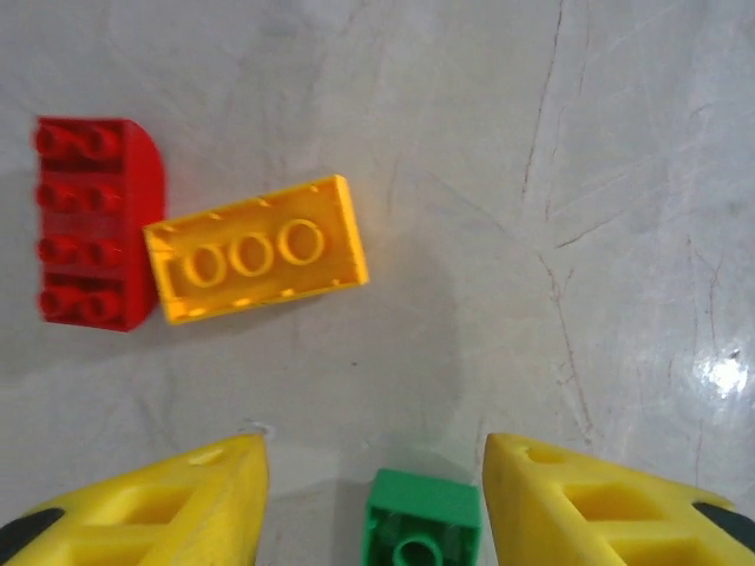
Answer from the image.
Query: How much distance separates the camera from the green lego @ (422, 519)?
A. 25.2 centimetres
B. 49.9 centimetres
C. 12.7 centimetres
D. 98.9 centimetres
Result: C
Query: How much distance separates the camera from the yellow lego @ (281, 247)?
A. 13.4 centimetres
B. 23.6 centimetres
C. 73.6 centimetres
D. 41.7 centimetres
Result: A
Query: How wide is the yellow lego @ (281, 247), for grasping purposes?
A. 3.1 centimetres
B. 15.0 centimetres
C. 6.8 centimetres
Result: A
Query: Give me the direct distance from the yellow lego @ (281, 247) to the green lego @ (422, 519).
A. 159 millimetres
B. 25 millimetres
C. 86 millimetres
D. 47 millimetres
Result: C
